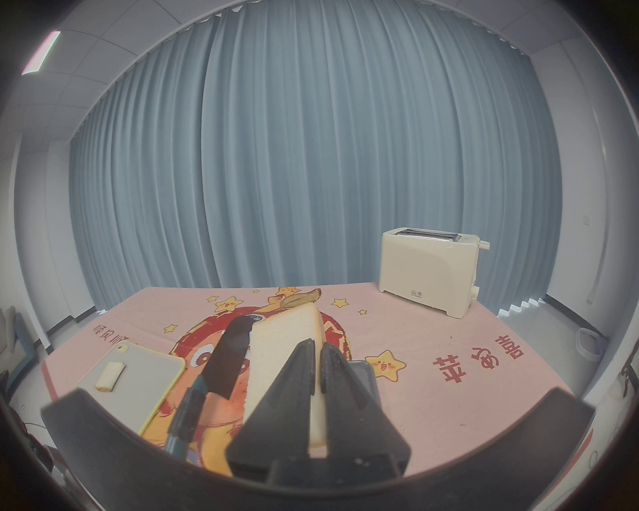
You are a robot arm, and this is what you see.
Does point (452,159) lie farther from the camera than the bread slice at (283,347)?
1. No
2. Yes
2
Please report the distance between the lens and point (305,345).
1. 60.8 centimeters
2. 8.1 centimeters
3. 31.0 centimeters
4. 15.8 centimeters
2
Find which of point (224,259) and point (353,333) lies farther from the camera.
1. point (224,259)
2. point (353,333)
1
Any idea how far point (224,259) is from point (322,206)?
1. 14.9 centimeters
2. 32.2 centimeters
3. 69.5 centimeters
3
In the actual world, point (225,345) is how far from the bread slice at (283,347)?
1. 19.5 centimeters
2. 38.7 centimeters
1
